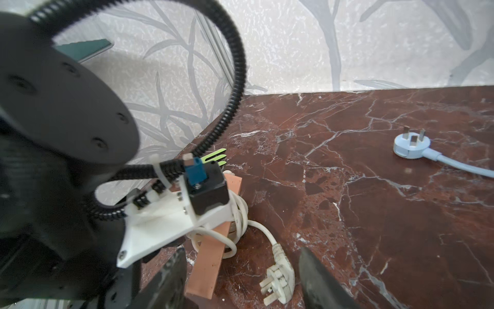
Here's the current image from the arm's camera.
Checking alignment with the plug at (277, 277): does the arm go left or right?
Right, as far as I can tell.
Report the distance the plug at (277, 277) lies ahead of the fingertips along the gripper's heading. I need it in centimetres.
5 cm or so.
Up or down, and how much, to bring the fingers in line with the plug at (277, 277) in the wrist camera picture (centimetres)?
I'd say 11 cm down.
